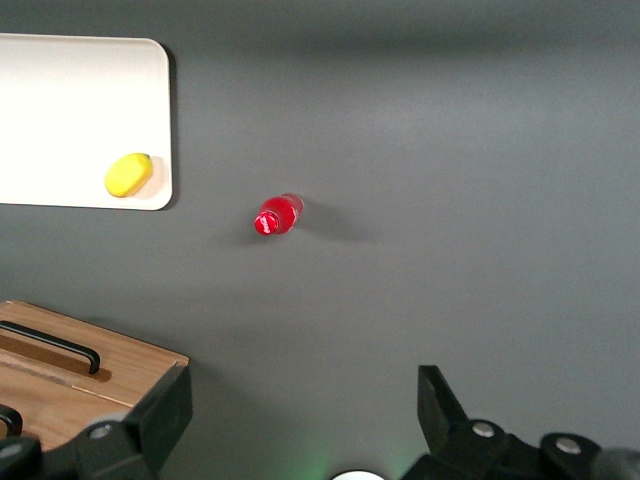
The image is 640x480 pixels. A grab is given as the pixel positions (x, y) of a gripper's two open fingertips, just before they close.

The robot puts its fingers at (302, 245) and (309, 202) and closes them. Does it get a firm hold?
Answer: No

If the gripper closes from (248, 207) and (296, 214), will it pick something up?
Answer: Yes

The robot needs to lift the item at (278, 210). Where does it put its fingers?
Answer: [[271, 240], [276, 197]]

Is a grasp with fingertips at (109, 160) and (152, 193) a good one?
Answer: Yes

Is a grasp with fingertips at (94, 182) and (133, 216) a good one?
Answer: No

